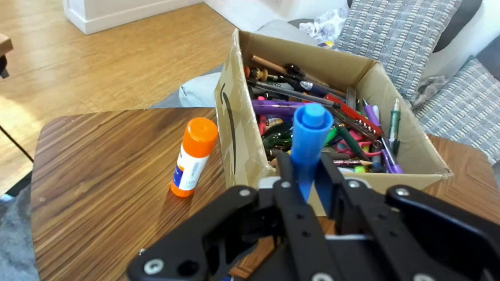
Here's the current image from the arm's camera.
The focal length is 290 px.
A gripper closing on the glue stick needs an opening of about 0.025 m.
Relative to the camera, the glue stick sits at a depth of 0.258 m.
From the lens, the cardboard box is about 0.280 m away.
Along the camera's viewing axis, the table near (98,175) is 0.292 m out.
